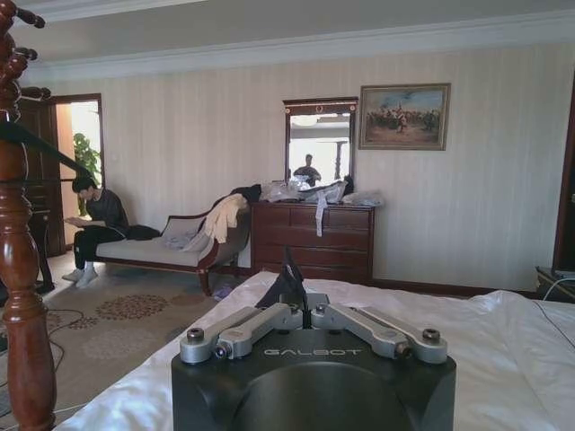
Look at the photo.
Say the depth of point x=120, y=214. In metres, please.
about 3.90 m
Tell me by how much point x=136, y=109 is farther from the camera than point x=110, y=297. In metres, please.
about 0.98 m
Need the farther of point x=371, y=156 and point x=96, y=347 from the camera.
point x=371, y=156
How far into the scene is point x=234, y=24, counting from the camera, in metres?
about 3.24 m
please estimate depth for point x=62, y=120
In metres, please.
about 4.80 m
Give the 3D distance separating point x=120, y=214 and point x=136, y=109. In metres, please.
about 1.32 m
